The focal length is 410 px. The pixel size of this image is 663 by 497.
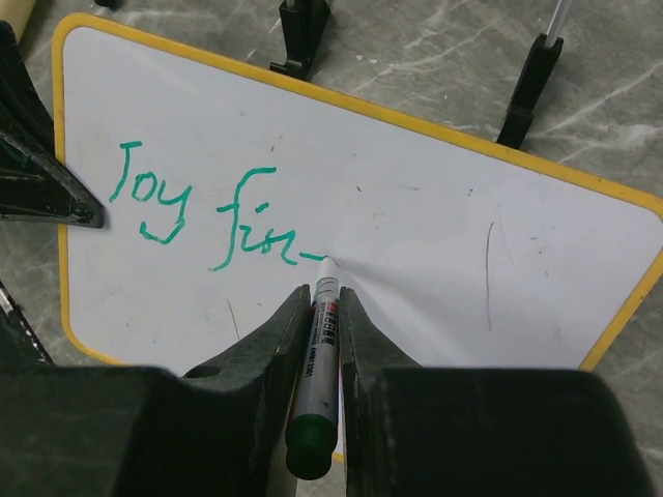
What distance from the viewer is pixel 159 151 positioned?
8.07 inches

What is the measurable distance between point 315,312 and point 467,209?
88 mm

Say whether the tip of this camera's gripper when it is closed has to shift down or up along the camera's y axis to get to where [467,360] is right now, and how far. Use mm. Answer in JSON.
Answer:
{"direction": "down", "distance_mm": 39}

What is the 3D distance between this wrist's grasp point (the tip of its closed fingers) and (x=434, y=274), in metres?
0.068

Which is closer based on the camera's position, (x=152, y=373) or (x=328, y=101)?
(x=152, y=373)

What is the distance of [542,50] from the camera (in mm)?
210

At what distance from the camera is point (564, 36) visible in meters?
0.243

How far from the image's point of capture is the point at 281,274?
0.701ft

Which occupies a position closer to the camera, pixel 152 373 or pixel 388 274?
pixel 152 373

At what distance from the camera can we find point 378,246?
196 mm

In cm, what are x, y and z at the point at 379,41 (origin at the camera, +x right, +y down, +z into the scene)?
(2.7, -13.9, 27.6)

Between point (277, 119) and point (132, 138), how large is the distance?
0.261 feet

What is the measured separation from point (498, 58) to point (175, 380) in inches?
10.88

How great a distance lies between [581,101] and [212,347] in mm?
263

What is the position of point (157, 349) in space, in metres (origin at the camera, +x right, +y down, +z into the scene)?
(-0.113, 0.064, 0.253)

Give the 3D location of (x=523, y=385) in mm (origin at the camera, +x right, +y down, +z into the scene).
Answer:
(15, 12, 34)

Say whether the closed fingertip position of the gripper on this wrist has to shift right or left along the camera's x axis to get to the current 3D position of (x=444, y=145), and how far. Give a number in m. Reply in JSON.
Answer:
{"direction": "right", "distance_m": 0.050}

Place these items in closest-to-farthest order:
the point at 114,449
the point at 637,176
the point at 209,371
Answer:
the point at 114,449 < the point at 209,371 < the point at 637,176

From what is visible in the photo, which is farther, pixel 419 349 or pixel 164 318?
pixel 164 318

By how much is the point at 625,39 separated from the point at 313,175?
0.664 ft

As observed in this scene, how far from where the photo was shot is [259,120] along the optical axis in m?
0.188

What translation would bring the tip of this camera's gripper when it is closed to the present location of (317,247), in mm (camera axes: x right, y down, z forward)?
(-6, -18, 54)

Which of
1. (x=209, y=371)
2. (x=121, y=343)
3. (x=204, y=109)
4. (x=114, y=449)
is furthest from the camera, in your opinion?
(x=121, y=343)

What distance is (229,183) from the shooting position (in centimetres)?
20.3

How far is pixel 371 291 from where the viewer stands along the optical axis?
0.669ft

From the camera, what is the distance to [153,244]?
22.7 centimetres

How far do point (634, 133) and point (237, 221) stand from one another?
0.751ft
